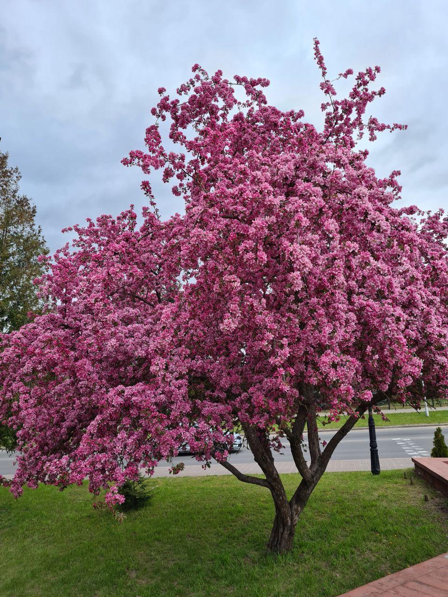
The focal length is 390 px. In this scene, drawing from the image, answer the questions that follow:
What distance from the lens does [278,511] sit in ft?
24.9

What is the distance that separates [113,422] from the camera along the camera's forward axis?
5602 mm

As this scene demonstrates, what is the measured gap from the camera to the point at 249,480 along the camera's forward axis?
25.3ft

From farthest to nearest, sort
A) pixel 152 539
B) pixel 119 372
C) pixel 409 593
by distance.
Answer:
pixel 152 539, pixel 119 372, pixel 409 593

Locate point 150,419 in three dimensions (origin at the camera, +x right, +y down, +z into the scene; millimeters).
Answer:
(-1021, 1682, 5387)

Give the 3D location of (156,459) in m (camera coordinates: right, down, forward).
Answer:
(-1.00, 2.36, 5.68)

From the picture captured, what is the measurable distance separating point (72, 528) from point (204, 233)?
9.17 m

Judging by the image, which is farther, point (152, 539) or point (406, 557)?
point (152, 539)

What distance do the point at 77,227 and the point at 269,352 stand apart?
18.2 ft

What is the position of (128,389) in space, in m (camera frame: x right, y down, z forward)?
(-1.36, 1.29, 5.48)

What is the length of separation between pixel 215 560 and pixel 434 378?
5.25 meters

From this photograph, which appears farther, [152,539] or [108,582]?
[152,539]

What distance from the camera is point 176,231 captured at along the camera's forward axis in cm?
648

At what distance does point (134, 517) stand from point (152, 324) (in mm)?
6819

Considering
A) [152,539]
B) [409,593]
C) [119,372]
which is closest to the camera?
[409,593]

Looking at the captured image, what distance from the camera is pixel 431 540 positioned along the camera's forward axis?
23.9ft

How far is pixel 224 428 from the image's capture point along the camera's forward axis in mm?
6312

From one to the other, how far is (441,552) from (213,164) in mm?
8235

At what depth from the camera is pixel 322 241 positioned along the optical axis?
5.93 metres

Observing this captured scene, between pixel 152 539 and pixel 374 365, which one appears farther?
pixel 152 539

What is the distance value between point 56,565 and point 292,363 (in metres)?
6.77

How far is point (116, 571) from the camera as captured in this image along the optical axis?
292 inches

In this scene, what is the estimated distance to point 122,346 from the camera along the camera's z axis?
20.1ft
